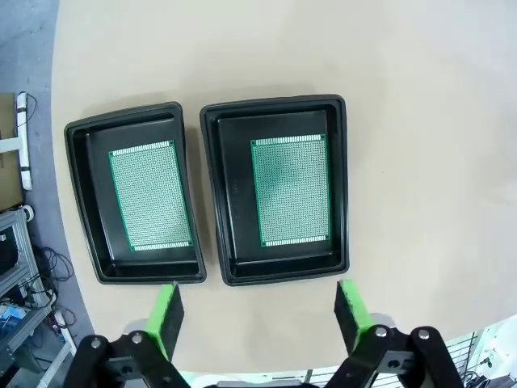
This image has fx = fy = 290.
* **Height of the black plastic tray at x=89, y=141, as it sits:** 3.5 centimetres
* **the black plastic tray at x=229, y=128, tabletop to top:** 3.1 centimetres
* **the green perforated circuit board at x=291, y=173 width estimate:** 7.9 centimetres
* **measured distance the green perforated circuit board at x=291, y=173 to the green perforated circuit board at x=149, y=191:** 15.6 centimetres
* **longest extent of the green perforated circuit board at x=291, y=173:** 12.0 centimetres
